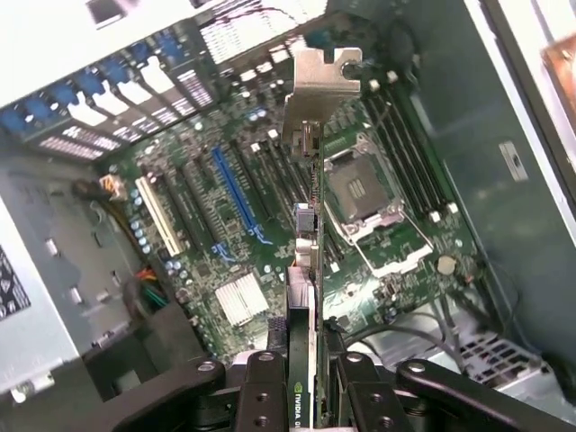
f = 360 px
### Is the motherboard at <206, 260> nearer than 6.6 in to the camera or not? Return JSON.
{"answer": false}

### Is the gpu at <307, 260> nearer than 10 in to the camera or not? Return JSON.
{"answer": true}

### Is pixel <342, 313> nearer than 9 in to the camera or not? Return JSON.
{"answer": false}

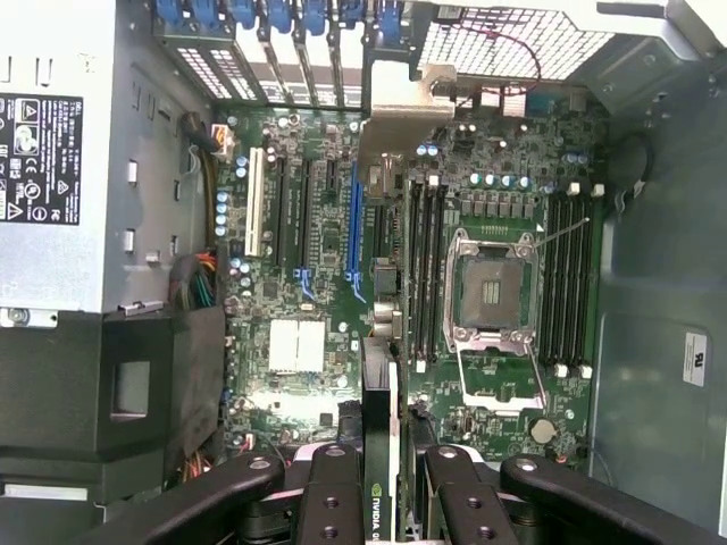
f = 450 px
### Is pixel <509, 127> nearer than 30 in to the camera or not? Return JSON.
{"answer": true}

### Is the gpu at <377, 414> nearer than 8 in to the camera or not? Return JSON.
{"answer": true}

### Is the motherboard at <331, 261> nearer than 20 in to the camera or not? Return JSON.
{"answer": true}

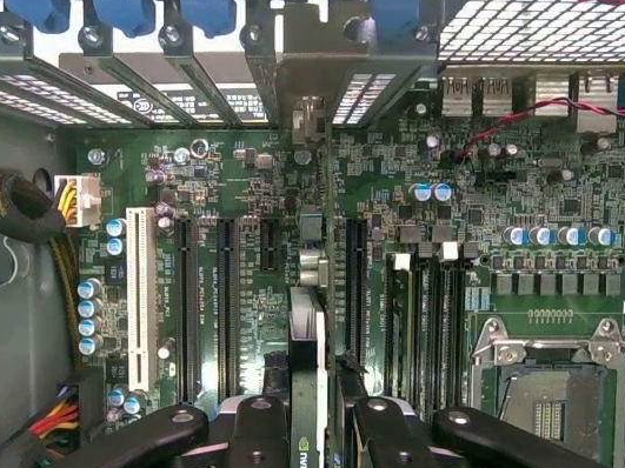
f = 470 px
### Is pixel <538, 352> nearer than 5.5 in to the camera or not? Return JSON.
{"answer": false}

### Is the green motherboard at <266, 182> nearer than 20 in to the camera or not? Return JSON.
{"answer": true}

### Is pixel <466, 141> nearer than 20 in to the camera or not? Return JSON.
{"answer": true}

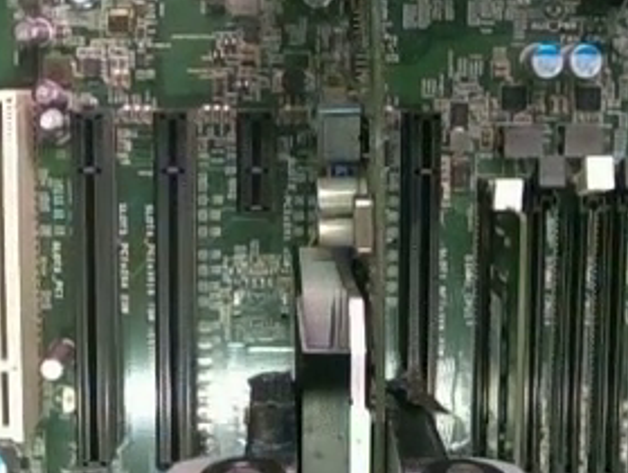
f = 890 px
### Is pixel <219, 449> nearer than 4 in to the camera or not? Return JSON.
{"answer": false}

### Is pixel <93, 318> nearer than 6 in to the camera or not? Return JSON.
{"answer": false}

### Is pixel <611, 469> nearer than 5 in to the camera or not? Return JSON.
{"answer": false}

